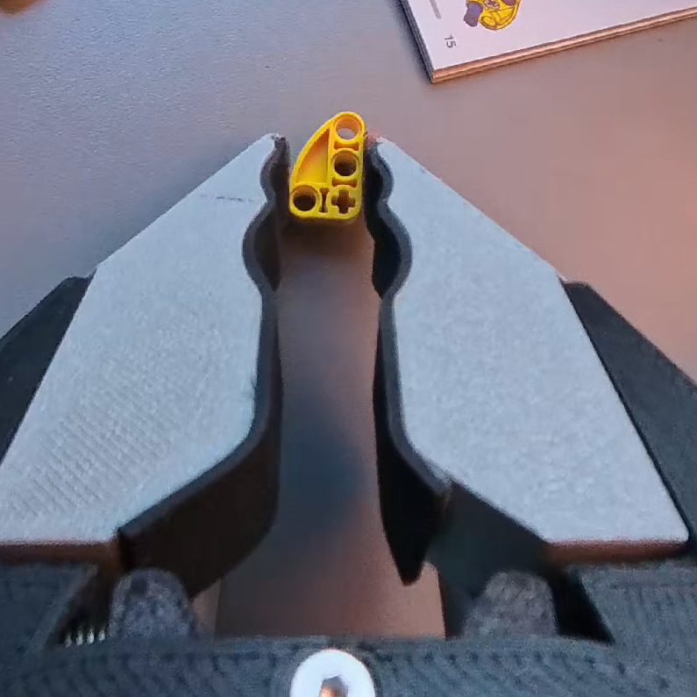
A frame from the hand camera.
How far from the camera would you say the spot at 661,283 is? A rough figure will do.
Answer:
Close to 17 cm.
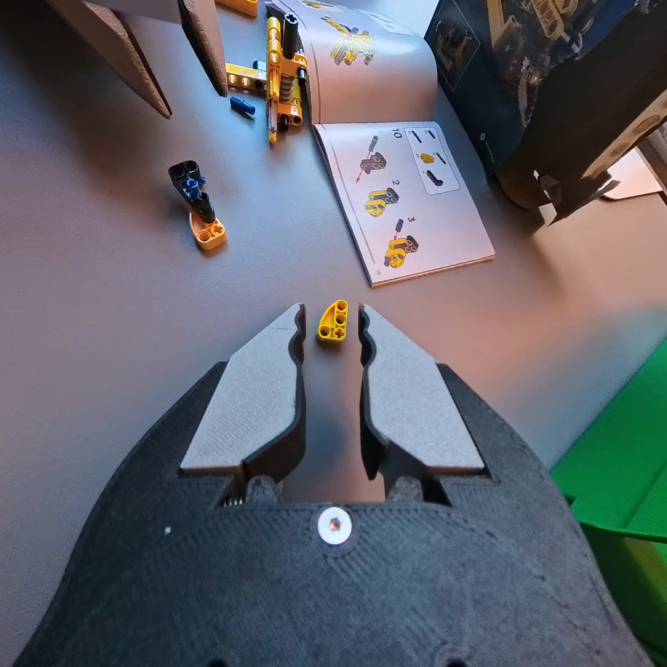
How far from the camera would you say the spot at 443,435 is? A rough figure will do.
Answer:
Close to 7 cm.
